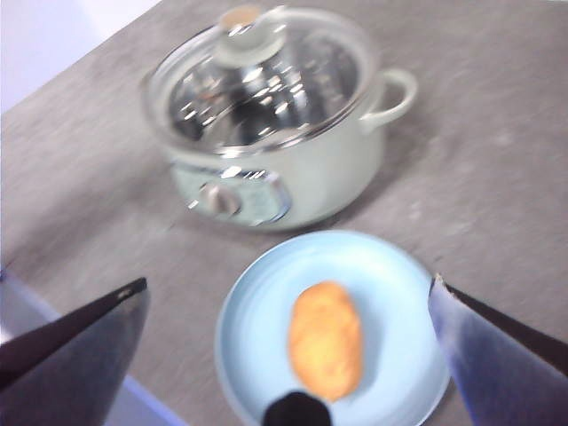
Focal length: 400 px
Q1. Relative to the orange-brown potato, does the lid belong to the background or the foreground of the shot?
A1. the background

Q2. If the gripper always grabs whichever remaining object is closest to the camera, would it grab the lid earlier than the orange-brown potato?
A2. no

Q3. To centre the plate near (405, 379) by trimming the frame, which side should I trim, right or left?
A3. left

Q4. Reading the picture upward from its lower edge, which comes last, the orange-brown potato or the lid?
A4. the lid

